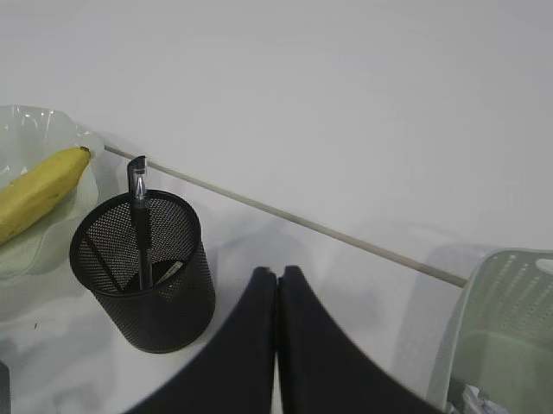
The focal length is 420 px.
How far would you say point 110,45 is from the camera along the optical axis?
0.617 m

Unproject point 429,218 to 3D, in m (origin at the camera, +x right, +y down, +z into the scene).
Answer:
(0.146, 0.027, 0.413)

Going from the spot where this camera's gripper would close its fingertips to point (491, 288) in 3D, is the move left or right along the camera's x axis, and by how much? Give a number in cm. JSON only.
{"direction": "right", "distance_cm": 15.5}

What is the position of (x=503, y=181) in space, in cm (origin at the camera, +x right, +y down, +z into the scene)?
(23.1, -0.9, 43.8)

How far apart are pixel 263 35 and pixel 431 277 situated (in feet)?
1.398

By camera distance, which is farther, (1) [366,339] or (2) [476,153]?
(2) [476,153]

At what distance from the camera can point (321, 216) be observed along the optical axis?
1.366ft

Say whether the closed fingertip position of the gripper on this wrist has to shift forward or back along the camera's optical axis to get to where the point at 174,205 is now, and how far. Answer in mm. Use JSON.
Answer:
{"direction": "forward", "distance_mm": 186}

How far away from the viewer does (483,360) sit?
0.321 m

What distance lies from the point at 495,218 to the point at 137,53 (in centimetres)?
50.2

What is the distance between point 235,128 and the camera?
500mm

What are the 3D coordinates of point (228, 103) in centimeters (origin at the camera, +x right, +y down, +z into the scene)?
(-6.2, -10.9, 53.0)

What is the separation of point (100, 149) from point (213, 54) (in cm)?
25.2

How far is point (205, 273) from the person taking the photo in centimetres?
31.6

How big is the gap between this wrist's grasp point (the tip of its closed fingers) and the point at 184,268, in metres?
0.162

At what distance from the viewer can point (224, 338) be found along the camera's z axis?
81mm

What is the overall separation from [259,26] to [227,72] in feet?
0.403

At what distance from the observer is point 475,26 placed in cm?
62.7

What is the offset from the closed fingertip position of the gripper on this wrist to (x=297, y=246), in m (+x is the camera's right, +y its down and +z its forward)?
(0.019, 0.027, 0.274)

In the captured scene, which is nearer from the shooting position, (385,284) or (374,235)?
(385,284)

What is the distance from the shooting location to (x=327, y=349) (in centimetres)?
7.7

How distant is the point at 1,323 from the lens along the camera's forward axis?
1.151ft

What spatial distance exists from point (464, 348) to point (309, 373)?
30.4cm

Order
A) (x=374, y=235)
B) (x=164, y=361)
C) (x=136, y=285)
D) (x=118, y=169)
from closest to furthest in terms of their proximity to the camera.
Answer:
(x=164, y=361), (x=136, y=285), (x=374, y=235), (x=118, y=169)

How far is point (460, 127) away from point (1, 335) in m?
0.497

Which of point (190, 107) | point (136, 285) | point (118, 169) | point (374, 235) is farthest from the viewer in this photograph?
point (190, 107)
